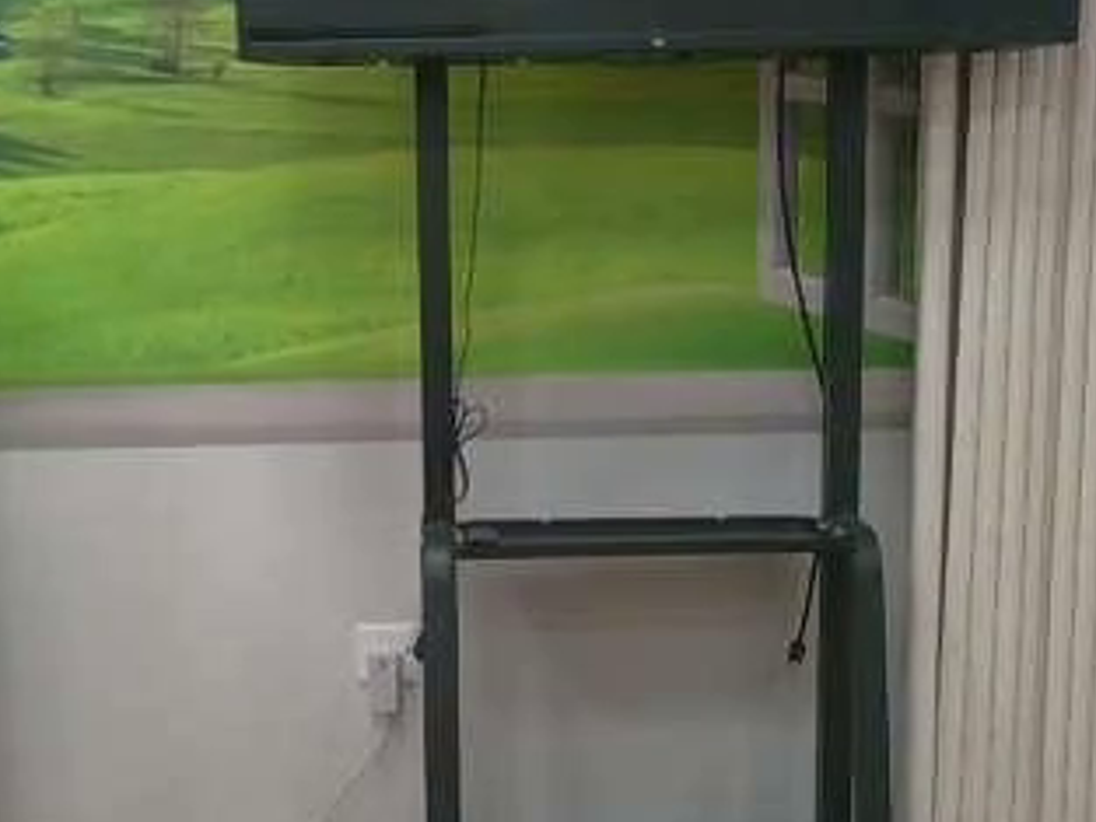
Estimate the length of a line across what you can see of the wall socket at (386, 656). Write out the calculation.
Actual size ≈ 12.9 cm
Edge pixels: (386, 624), (386, 715)
Size in the image = 715 − 624 = 91 px
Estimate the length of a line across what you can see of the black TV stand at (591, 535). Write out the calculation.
Actual size ≈ 54.4 cm
Edge pixels: (420, 537), (868, 532)
Size in the image = √((868 − 420)² + (537 − 532)²) = 448 px
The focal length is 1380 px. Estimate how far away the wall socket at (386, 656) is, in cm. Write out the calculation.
Depth = focal length × actual size ÷ size in the image = 1380 × 12.9 ÷ 91 = 195.6 cm
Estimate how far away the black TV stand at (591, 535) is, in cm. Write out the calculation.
Depth = focal length × actual size ÷ size in the image = 1380 × 54.4 ÷ 448 = 167.6 cm
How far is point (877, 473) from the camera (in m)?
1.873
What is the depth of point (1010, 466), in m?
1.720
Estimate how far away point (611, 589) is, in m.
1.927
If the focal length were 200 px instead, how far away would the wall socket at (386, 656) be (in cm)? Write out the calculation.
Depth = focal length × actual size ÷ size in the image = 200 × 12.9 ÷ 91 = 28.4 cm
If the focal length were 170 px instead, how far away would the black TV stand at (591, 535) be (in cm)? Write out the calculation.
Depth = focal length × actual size ÷ size in the image = 170 × 54.4 ÷ 448 = 20.6 cm
